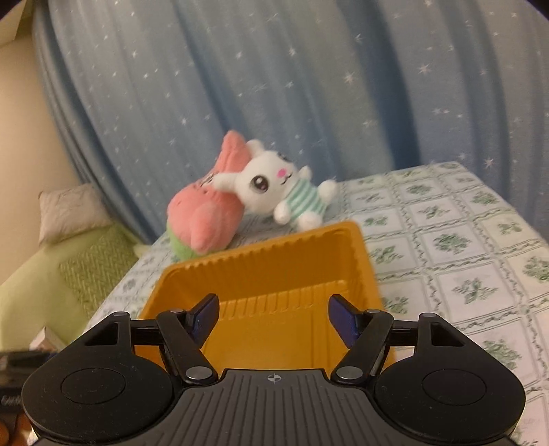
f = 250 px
In the depth comparison of the surface at x=331, y=171 and the surface at x=358, y=295, the closer one is the surface at x=358, y=295.
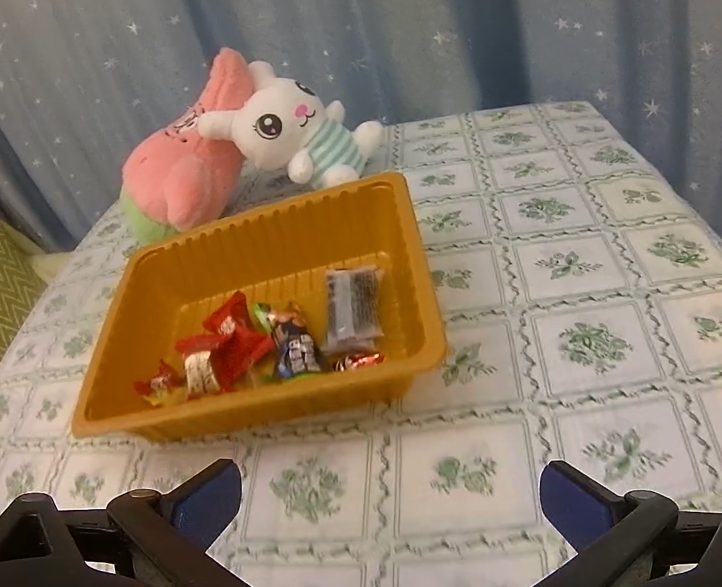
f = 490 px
In the depth comparison of the surface at x=700, y=320 and the surface at x=685, y=508, the closer one is the surface at x=685, y=508.
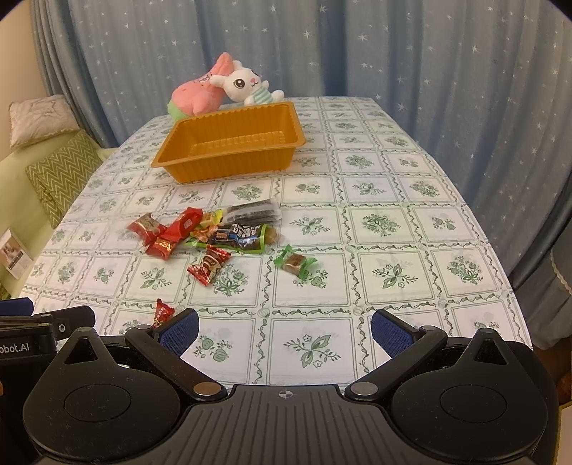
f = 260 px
In the depth comparison of the surface at x=341, y=118 and the surface at x=178, y=57, the closer one is the surface at x=341, y=118.
